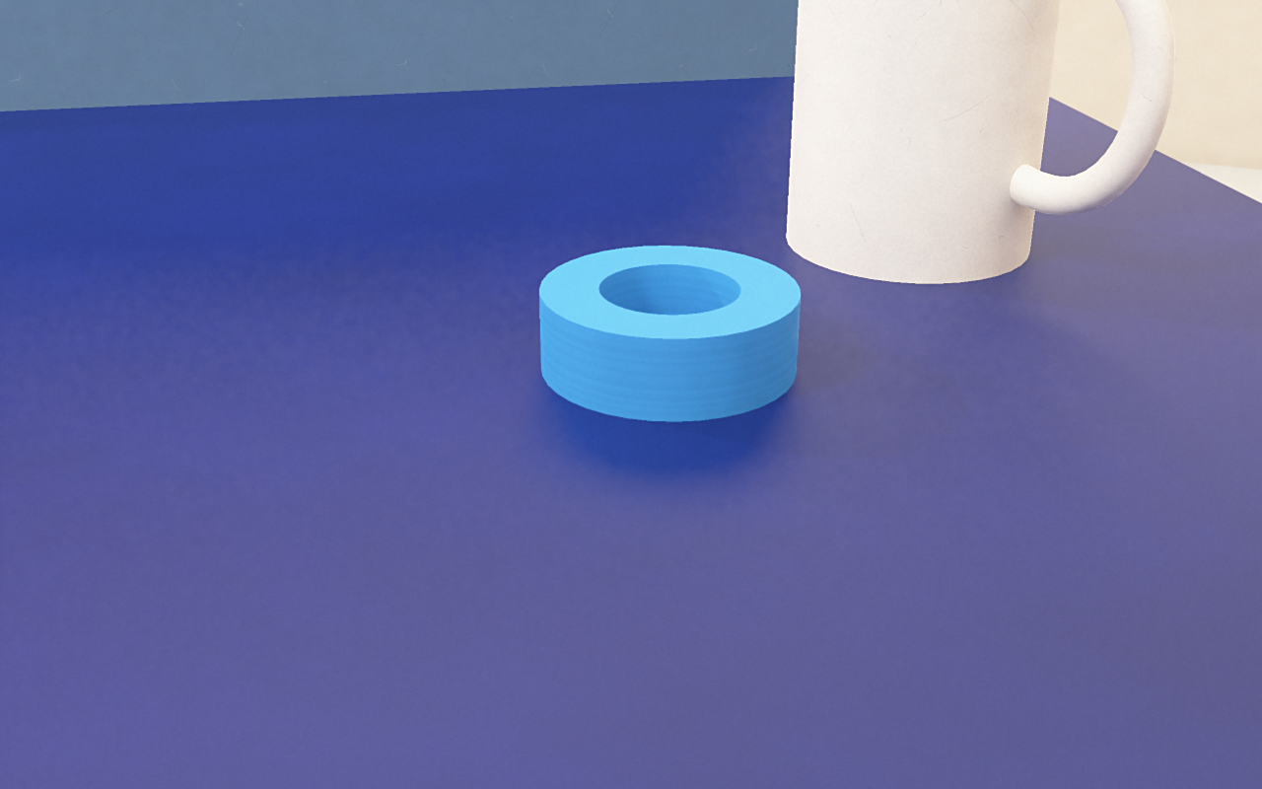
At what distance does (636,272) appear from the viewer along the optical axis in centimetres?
34.4

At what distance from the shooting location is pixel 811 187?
397 millimetres

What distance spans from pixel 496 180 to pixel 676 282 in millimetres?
142

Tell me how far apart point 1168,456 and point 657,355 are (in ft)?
0.348

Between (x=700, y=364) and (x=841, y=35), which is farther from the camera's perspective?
(x=841, y=35)

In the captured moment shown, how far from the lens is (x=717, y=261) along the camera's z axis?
0.347m

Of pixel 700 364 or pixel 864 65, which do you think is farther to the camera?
pixel 864 65

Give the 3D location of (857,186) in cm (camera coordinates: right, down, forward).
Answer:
(5.9, -5.4, 38.4)

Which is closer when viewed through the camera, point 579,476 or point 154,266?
point 579,476

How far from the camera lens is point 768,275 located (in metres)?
0.339

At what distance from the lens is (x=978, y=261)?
38.9 cm

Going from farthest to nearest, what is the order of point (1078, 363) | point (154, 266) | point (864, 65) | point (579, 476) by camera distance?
1. point (154, 266)
2. point (864, 65)
3. point (1078, 363)
4. point (579, 476)

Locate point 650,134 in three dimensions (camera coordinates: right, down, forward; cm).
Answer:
(0.7, -9.2, 52.4)

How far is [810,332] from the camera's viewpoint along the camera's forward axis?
0.358 metres

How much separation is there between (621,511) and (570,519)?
1.0 cm

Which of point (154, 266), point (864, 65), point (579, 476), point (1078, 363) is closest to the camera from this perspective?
point (579, 476)

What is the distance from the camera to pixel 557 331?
0.318m

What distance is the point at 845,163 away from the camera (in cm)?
38.4

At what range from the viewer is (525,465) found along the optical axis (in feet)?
0.966

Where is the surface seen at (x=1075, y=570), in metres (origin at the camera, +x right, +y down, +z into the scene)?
(0.078, 0.031, 0.259)

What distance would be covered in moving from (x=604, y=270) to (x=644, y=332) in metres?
0.038

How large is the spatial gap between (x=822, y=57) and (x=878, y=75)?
18 mm
